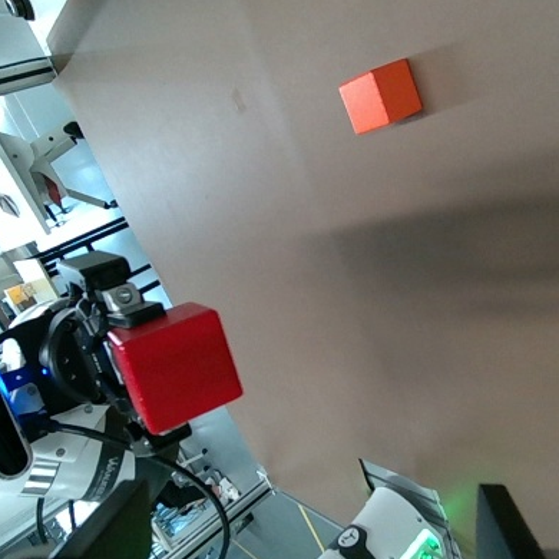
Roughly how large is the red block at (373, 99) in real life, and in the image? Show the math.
Real span ≈ 6.7 cm
Edge pixels: (348, 109), (414, 84)
Span in pixels = sqrt((414 - 348)^2 + (109 - 84)^2) = 71 px
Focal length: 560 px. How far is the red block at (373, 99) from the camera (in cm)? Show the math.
Depth = focal length * real span / span in pixels = 560 * 6.7 / 71 = 52.8 cm
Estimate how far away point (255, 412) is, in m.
1.337
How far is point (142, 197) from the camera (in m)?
1.208
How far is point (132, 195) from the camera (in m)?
1.257
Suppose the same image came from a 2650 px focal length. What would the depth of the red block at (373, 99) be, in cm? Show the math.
Depth = focal length * real span / span in pixels = 2650 * 6.7 / 71 = 250.1 cm
